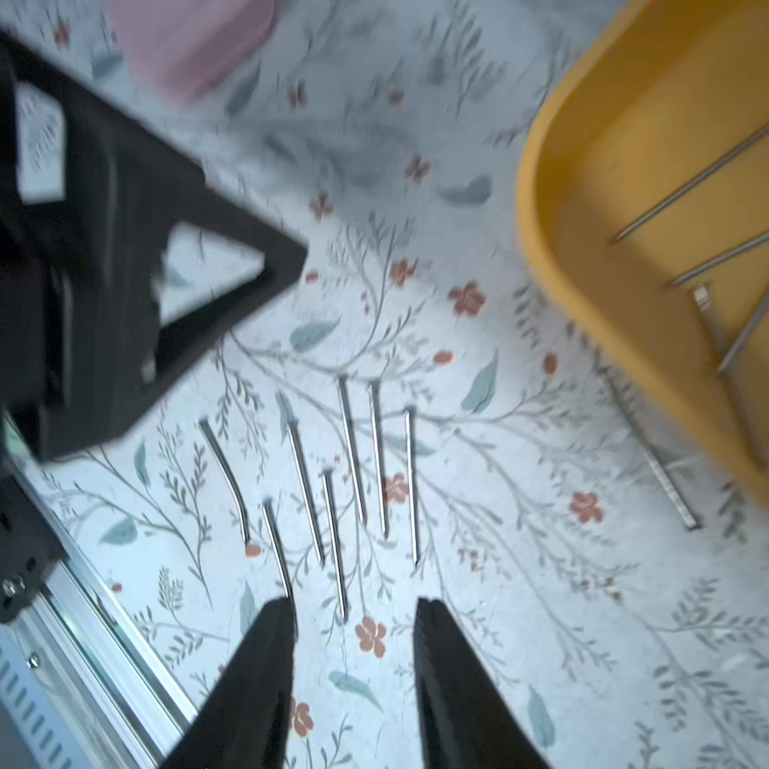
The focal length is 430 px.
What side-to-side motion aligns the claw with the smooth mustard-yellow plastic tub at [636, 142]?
12.0 cm right

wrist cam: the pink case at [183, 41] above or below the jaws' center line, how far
13.6 cm up

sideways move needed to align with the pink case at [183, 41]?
9.9 cm left

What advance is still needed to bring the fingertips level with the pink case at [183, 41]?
Approximately 22.4 cm

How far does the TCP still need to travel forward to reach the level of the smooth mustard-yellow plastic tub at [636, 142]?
Approximately 15.0 cm

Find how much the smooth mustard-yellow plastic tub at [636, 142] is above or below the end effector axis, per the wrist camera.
8.9 cm up

